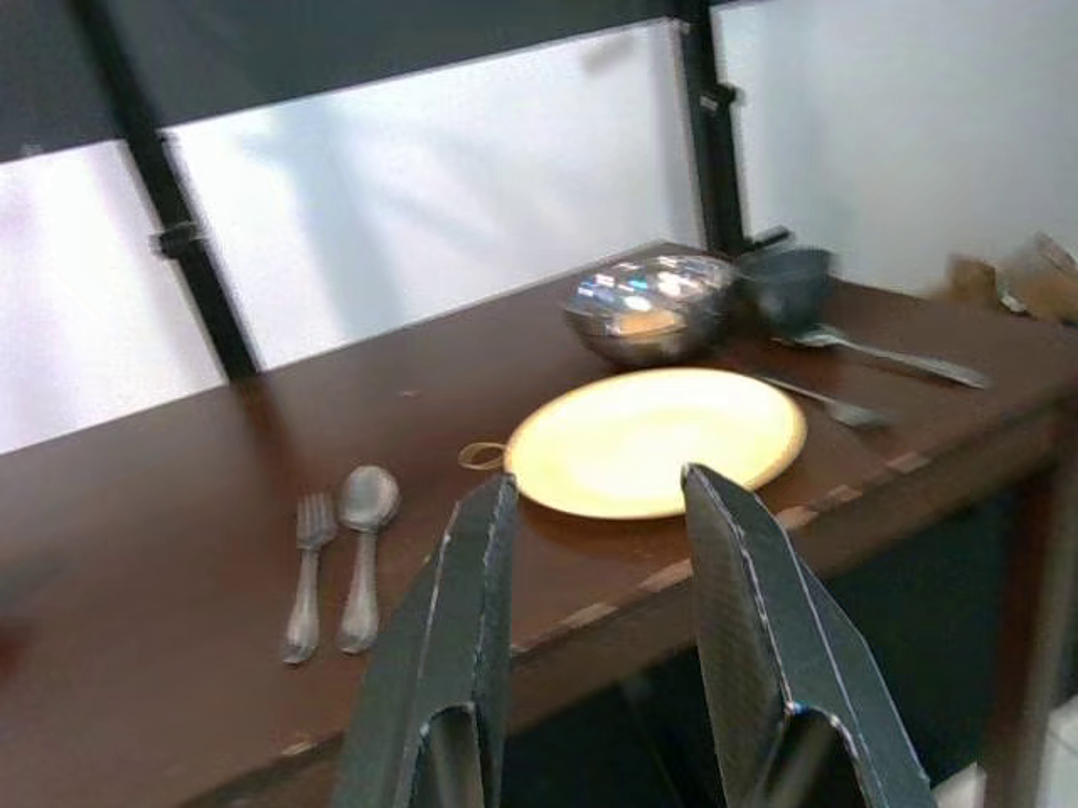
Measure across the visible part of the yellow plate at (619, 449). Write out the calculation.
Physical span: about 20.9 cm
Edges: (508, 468), (802, 419)
Span in the image = sqrt((802 - 508)^2 + (468 - 419)^2) = 298 px
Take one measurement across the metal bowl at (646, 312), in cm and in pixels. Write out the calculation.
Physical span: about 14.8 cm
Edges: (570, 324), (732, 299)
Span in the image = sqrt((732 - 570)^2 + (324 - 299)^2) = 164 px
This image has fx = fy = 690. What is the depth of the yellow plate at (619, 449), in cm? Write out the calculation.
Depth = focal length * physical span / span in the image = 690 * 20.9 / 298 = 48.4 cm
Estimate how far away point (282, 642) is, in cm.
40.1
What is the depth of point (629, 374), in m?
0.629
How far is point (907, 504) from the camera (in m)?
0.444
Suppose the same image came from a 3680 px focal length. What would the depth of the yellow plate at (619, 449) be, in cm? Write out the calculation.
Depth = focal length * physical span / span in the image = 3680 * 20.9 / 298 = 258.1 cm
